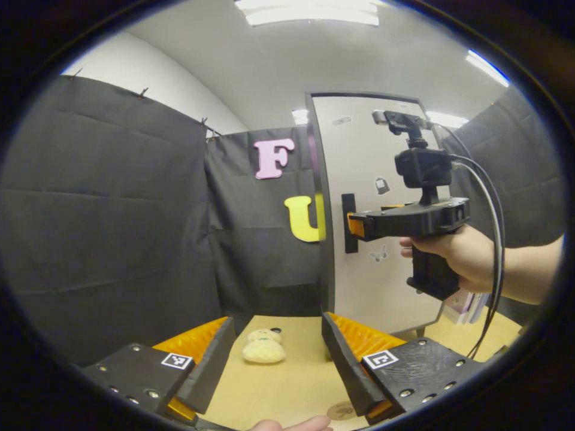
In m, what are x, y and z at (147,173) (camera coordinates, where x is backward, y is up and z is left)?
(-0.875, 0.284, 0.812)

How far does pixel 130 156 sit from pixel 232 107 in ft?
7.75

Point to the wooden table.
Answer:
(280,389)

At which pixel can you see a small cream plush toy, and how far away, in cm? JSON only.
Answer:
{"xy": [263, 347], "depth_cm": 55.6}

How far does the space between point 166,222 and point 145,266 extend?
1.061 ft

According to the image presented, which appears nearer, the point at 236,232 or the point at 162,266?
the point at 162,266

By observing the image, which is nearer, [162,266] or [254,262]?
[162,266]

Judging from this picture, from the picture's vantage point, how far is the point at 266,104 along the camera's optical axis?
2.50 meters

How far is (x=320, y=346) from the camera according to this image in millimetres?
641

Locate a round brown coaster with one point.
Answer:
(341, 410)

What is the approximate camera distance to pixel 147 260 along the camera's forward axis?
79.9 centimetres

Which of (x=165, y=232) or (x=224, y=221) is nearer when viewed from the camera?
(x=165, y=232)

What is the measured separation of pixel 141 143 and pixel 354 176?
1175 millimetres

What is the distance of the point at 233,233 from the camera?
125.3 centimetres

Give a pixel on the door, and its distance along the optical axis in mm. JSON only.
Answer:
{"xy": [375, 269], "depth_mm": 466}

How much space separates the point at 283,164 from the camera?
4.377 ft

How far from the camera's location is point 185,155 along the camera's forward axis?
3.891ft

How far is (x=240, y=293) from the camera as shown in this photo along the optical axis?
3.923 feet

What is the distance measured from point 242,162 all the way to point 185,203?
0.54 m

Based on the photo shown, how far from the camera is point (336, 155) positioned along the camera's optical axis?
0.49 m

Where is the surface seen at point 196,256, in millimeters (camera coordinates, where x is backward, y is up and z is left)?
(-1107, -299, 584)
